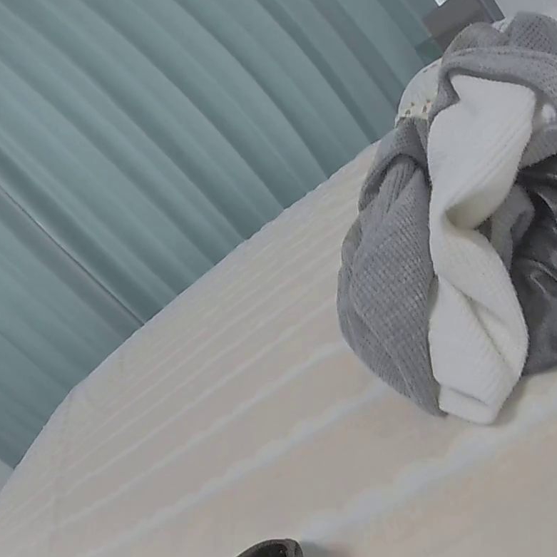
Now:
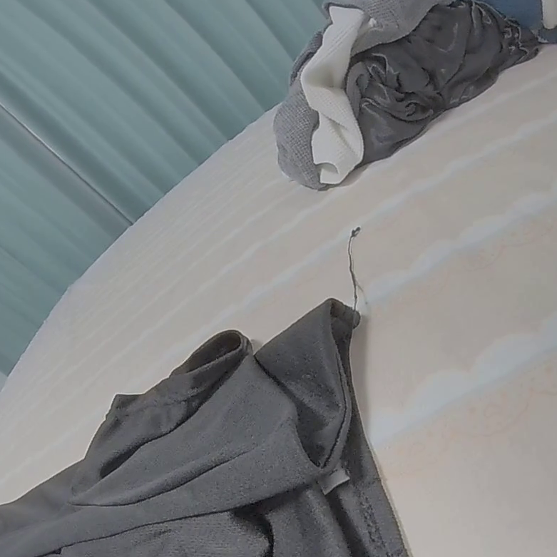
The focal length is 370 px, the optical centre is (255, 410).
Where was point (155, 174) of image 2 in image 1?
[167, 272]
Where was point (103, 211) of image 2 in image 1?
[111, 309]
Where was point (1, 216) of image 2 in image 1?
[7, 306]
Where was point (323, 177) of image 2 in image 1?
[448, 402]
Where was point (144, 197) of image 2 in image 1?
[155, 296]
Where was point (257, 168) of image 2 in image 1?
[292, 304]
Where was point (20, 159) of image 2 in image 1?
[27, 249]
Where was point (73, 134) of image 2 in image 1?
[82, 226]
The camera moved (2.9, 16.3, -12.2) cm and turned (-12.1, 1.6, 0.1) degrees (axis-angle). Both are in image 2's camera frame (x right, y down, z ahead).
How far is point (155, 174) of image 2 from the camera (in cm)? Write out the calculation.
Same point in image 1: (167, 272)
Lens distortion: too large to triangulate
Depth by eye ~ 142.2 cm
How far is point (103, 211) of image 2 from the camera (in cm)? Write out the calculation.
Same point in image 1: (111, 309)
Lens distortion: too large to triangulate
Depth by eye ~ 154.2 cm
